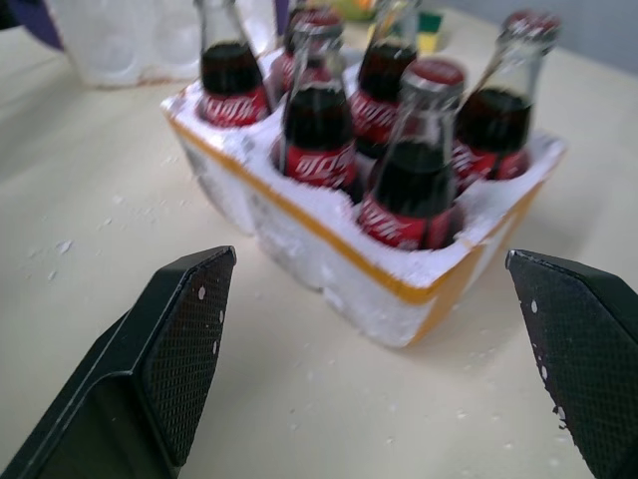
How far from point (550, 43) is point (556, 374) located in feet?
0.62

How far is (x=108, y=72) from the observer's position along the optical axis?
0.48 m

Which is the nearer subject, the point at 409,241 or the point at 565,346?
the point at 565,346

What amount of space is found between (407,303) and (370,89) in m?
0.15

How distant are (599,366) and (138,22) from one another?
53.8cm

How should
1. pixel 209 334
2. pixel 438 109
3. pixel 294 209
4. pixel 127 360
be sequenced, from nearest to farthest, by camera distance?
pixel 127 360 → pixel 209 334 → pixel 438 109 → pixel 294 209

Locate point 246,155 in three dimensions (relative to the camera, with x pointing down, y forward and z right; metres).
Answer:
(-0.054, 0.255, -0.044)

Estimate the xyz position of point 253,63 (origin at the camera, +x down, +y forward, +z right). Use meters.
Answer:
(-0.125, 0.278, -0.043)

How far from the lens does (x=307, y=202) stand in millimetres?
230

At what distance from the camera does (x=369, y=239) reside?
213 mm

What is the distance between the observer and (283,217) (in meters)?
0.25

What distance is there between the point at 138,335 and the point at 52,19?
0.53 m

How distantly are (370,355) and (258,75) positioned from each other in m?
0.22

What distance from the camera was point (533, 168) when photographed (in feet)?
0.80

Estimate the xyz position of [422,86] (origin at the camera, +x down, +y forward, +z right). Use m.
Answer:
(-0.065, 0.166, 0.046)

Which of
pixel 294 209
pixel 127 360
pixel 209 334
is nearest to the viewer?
pixel 127 360

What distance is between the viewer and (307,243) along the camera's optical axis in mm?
253

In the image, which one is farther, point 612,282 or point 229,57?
point 229,57

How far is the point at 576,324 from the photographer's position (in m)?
0.07

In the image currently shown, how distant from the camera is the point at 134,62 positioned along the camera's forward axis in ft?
1.57

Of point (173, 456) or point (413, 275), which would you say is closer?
point (173, 456)

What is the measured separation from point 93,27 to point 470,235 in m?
0.47

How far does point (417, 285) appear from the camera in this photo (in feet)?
0.63
